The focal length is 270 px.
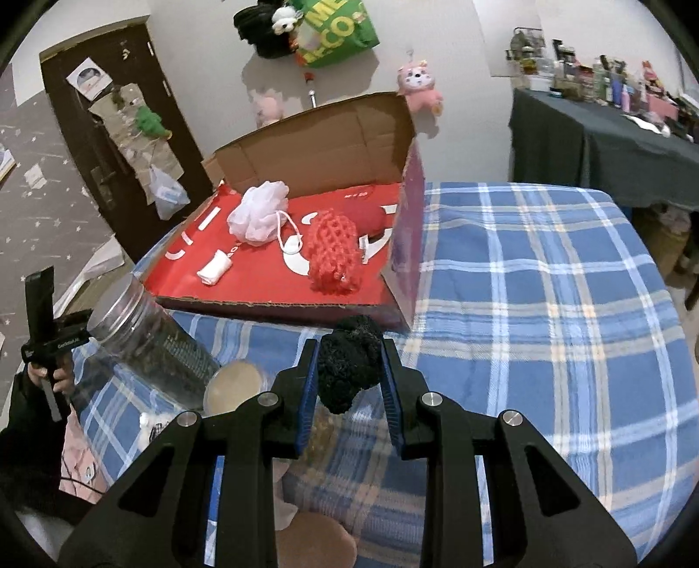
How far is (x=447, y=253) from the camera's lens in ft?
0.811

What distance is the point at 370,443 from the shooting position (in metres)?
0.147

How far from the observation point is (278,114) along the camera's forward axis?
114.8 centimetres

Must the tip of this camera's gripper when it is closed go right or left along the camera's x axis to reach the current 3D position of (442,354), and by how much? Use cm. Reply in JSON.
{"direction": "right", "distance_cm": 6.6}

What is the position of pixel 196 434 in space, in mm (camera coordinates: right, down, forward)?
(-42, 43, 57)

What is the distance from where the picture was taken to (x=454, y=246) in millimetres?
250

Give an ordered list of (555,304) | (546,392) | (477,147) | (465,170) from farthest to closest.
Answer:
(465,170), (477,147), (555,304), (546,392)

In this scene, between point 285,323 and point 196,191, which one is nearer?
point 285,323

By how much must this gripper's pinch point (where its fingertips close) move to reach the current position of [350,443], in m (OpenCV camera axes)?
(0.001, 0.069, 0.022)

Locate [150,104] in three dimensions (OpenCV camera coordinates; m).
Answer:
(-1.196, -1.062, 1.044)

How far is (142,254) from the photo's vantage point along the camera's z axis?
1161mm

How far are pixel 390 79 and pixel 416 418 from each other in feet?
4.213

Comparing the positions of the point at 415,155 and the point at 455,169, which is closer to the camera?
the point at 415,155

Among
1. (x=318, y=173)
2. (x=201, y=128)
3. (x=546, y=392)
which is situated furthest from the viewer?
(x=201, y=128)

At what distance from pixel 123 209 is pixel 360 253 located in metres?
1.481

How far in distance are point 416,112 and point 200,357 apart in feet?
4.090

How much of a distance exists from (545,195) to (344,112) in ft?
0.948

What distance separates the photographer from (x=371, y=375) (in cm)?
10.8

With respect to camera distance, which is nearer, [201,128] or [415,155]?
[415,155]

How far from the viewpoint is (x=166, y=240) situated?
59.1cm

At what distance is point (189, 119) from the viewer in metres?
1.315

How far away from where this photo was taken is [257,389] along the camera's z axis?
112 mm

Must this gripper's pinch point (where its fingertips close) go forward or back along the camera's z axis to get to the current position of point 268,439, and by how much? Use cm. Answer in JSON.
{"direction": "back", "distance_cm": 6.6}

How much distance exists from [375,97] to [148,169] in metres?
1.442

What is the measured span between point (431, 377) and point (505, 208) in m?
0.224

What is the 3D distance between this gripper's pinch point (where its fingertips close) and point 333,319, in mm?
78

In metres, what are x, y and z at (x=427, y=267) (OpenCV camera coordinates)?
(0.074, -0.011, 0.243)
